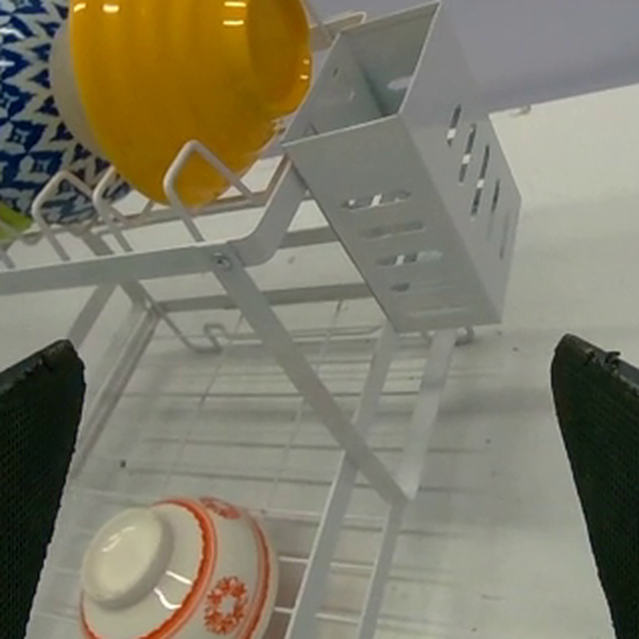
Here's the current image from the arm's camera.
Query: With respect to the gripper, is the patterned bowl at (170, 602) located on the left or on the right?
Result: Left.
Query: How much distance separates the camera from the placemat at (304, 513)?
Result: I can't find the placemat in this picture.
